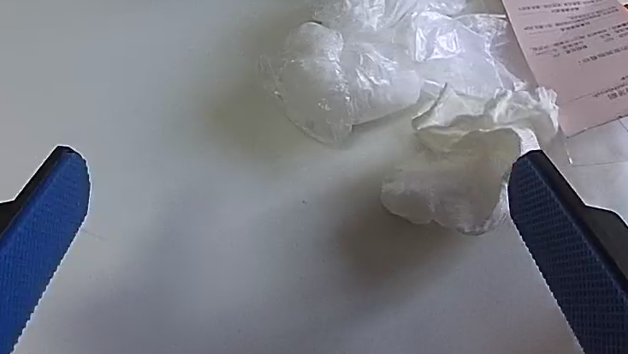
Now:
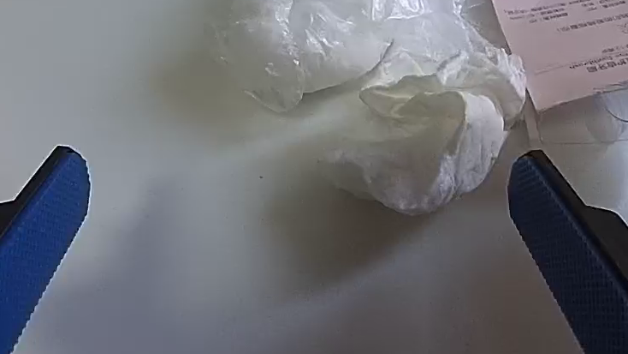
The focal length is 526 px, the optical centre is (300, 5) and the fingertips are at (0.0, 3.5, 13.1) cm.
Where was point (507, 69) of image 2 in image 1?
[547, 104]
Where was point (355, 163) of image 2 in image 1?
[420, 193]
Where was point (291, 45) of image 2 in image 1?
[342, 82]
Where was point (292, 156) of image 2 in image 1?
[341, 184]
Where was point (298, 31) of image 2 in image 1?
[348, 69]
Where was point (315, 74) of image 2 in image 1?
[363, 108]
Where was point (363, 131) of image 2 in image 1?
[414, 162]
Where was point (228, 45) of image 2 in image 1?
[282, 82]
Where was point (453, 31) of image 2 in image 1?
[484, 68]
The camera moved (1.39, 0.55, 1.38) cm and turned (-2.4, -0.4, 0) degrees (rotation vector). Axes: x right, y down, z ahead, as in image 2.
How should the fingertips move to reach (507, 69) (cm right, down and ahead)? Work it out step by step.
Same point in image 1: (547, 104)
Lens distortion: too large to triangulate
Depth: about 12.6 cm
Right of the camera: about 5.3 cm
Down from the camera: about 1.6 cm
Offset = (right, down, depth) - fingertips = (5.3, 1.6, 12.6) - (0.0, 3.5, 13.1) = (5.3, -1.9, -0.5) cm
Between the fingers? no
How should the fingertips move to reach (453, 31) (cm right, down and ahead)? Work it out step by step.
Same point in image 1: (484, 68)
Lens distortion: too large to triangulate
Depth: about 16.4 cm
Right of the camera = (x - centre x) * depth / focal length = (453 - 300) * 16.4 / 526 = 4.8 cm
Down from the camera = (y - centre y) * depth / focal length = (31 - 5) * 16.4 / 526 = 0.8 cm
Offset = (right, down, depth) - fingertips = (4.8, 0.8, 16.4) - (0.0, 3.5, 13.1) = (4.8, -2.7, 3.3) cm
Between the fingers? no
